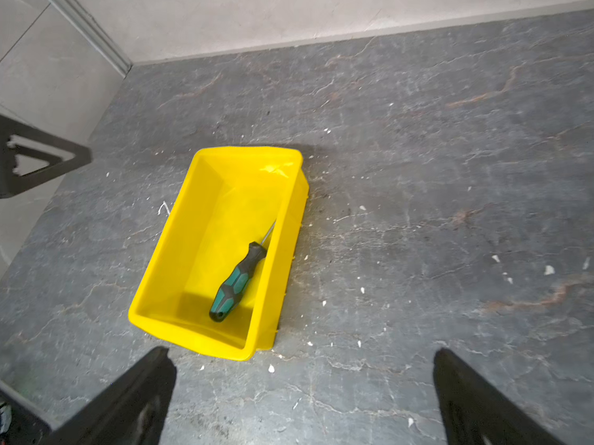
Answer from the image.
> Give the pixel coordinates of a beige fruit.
Not found.
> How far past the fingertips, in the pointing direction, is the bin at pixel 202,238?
Approximately 30.3 centimetres.
